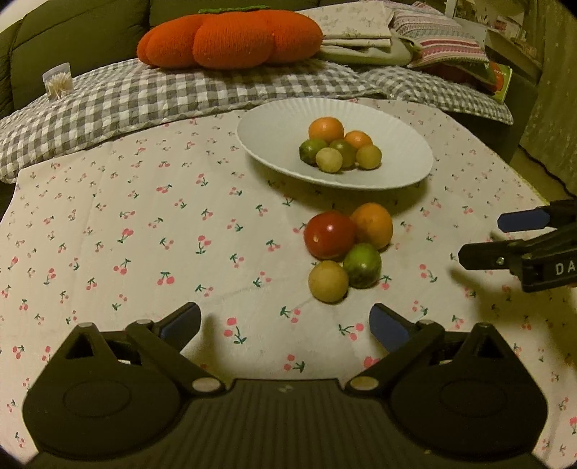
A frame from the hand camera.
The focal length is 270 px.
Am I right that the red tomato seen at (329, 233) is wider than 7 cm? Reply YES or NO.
NO.
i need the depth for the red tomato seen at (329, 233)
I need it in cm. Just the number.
18.3
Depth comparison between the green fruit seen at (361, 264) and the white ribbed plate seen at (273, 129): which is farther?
white ribbed plate
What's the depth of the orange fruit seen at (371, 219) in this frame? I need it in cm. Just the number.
19.0
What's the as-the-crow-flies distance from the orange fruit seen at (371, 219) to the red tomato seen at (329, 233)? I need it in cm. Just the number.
3.6
